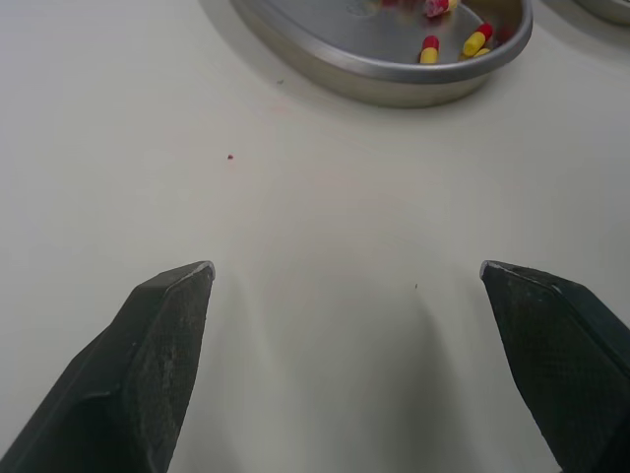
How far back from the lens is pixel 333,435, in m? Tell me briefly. 0.100 meters or so.
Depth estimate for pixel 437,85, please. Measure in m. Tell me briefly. About 0.142 meters.
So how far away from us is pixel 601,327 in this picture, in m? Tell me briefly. Around 0.064 meters.
